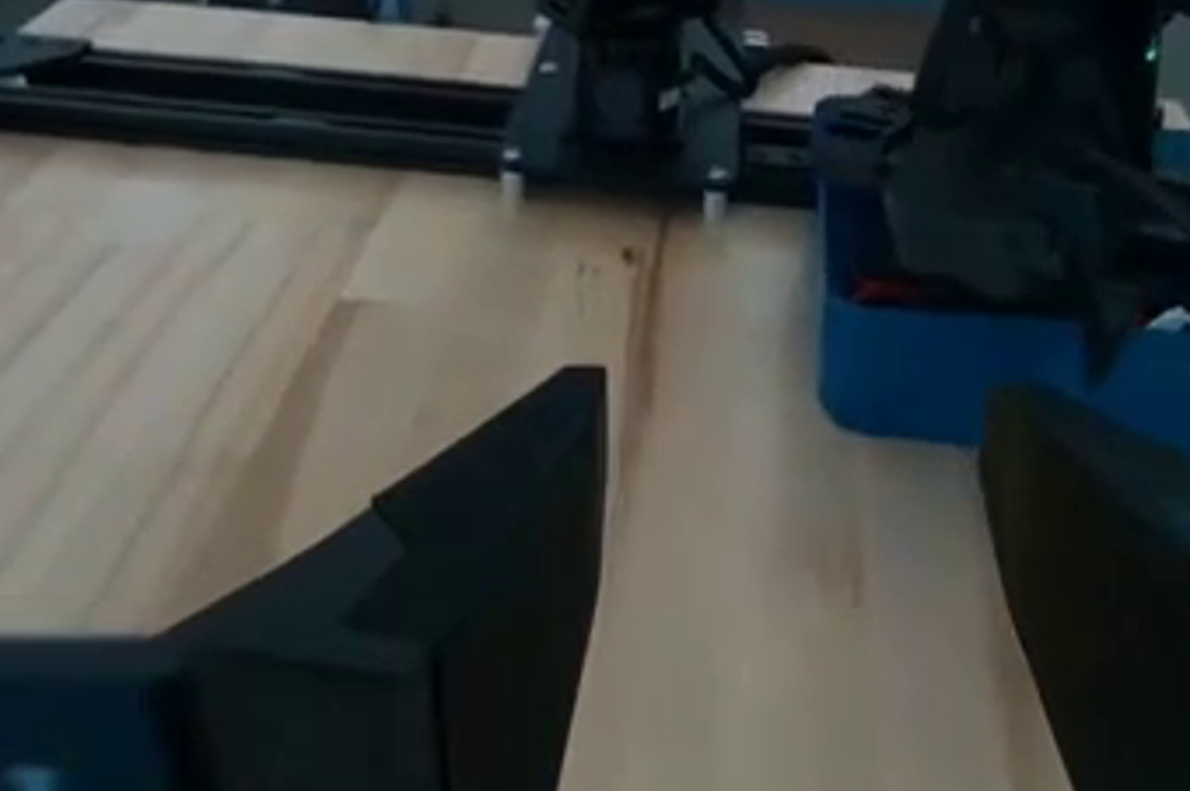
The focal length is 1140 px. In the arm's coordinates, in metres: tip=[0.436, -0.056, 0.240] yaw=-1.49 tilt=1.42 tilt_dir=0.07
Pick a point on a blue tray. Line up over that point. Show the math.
Blue tray: at (918, 365)
Going straight down, the gripper lands: below the picture
Error right in the picture: about 0.086 m
Error up in the picture: about 0.276 m
Picture right, in the arm's axes = (cos(yaw), sin(yaw)) = (cos(-1.49), sin(-1.49)) = (0.081, -0.997)
Picture up, in the arm's axes = (-sin(yaw), cos(yaw)) = (0.997, 0.081)
Move = error right * picture right + error up * picture up = 0.086 * (0.081, -0.997) + 0.276 * (0.997, 0.081) = (0.282, -0.063) m
Goal = tip + move = (0.436, -0.056) + (0.282, -0.063) = (0.718, -0.119) m
Distance to move = sqrt(0.282^2 + (-0.063)^2) = 0.289 m
Lined up already (within 0.02 m)? 0.289 >= 0.02, so no
